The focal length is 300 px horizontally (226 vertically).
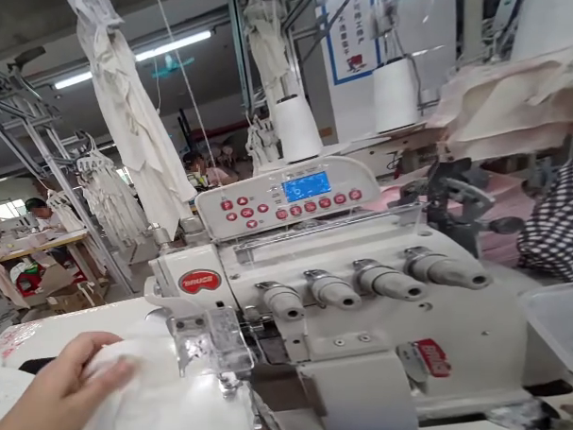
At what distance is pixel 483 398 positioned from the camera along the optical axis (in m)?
0.29

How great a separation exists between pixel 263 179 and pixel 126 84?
0.89m

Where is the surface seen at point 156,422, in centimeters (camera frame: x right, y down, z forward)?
(-8.4, 19.8, 16.5)

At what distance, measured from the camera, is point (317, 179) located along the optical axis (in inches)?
12.29

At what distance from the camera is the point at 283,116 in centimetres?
48.6

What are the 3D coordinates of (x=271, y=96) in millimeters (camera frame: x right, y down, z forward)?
(-122, -846, 1921)

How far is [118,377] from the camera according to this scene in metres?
0.16

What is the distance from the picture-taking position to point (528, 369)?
0.30m

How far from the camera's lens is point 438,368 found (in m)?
0.27

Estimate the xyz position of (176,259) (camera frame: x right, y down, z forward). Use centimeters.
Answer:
(-8.0, 4.3, 21.2)

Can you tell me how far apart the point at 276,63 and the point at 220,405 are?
210.2cm

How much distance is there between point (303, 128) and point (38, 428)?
0.53 m

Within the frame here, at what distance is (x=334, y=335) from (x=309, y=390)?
58 mm

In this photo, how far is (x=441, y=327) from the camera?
0.27 meters

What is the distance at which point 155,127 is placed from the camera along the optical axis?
0.95m

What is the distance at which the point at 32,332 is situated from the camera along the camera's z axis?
45.5 centimetres

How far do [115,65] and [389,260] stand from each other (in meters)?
1.05

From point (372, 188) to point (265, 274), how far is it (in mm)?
152
